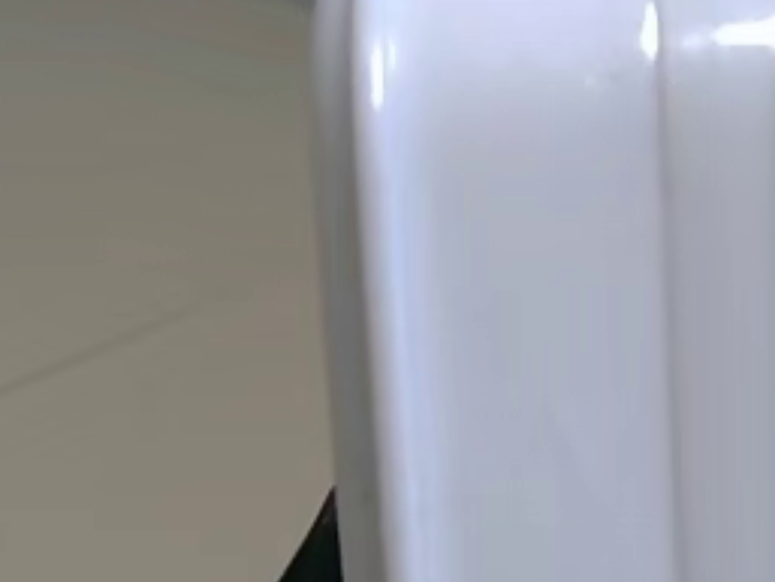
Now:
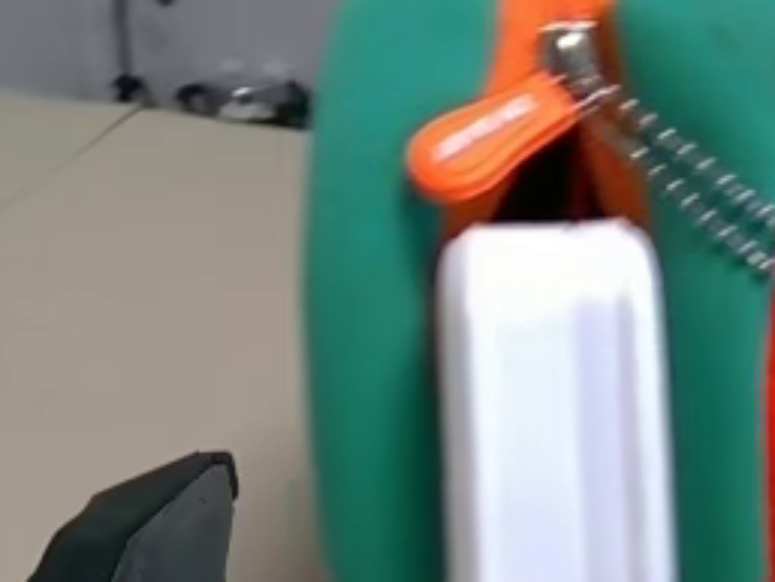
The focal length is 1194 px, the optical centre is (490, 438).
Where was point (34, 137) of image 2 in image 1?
hidden
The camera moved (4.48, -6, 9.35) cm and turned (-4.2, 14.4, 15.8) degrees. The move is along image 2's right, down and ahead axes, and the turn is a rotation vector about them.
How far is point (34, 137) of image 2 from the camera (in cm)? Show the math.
In image 1: hidden, so can't triangulate
Depth ~ 70.8 cm
